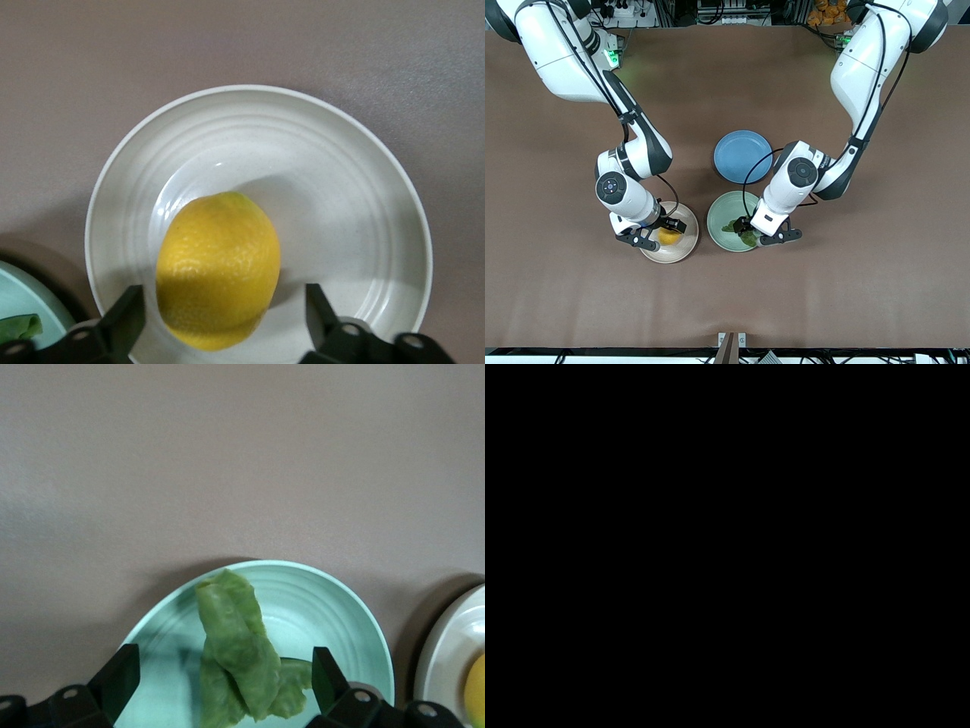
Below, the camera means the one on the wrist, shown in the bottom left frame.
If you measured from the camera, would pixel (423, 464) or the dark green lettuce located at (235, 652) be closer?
It looks like the dark green lettuce located at (235, 652) is nearer.
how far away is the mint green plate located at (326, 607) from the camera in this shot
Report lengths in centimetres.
Depth: 20.6cm.
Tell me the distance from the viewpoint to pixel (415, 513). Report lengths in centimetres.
The depth is 25.0cm.
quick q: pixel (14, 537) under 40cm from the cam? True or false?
true
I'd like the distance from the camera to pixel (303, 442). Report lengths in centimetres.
Around 21.8cm.
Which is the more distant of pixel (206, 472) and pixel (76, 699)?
Pixel (206, 472) is the more distant one.
